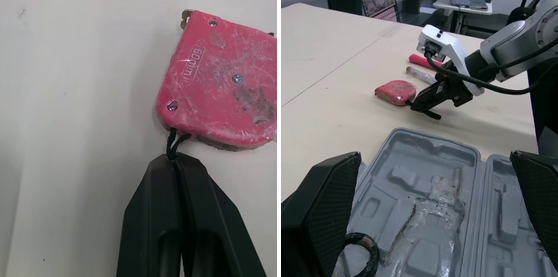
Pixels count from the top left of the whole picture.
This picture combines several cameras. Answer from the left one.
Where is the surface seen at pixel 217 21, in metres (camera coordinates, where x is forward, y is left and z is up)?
(0.101, -0.036, 0.053)

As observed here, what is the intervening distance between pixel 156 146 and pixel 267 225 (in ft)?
0.184

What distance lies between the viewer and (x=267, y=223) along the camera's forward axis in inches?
3.49

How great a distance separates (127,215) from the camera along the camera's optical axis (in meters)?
0.065

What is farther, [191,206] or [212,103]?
[212,103]

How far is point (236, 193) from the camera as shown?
92 mm

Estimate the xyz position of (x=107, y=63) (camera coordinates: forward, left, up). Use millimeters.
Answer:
(114, 16, 38)

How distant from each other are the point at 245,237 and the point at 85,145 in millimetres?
73

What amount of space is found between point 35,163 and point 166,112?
6.2cm

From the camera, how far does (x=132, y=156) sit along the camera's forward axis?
9.9cm

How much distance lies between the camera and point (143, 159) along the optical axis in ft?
0.323

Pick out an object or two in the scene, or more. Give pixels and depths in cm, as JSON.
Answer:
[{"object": "red tape measure", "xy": [234, 87], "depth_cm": 9.3}]

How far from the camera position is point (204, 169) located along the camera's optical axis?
79mm

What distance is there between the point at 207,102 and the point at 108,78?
0.164 ft

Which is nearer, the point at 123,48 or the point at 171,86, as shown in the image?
the point at 171,86

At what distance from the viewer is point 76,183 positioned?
98 millimetres

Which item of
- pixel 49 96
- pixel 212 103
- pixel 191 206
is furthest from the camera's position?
pixel 49 96

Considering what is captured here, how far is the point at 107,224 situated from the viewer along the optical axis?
0.092 metres
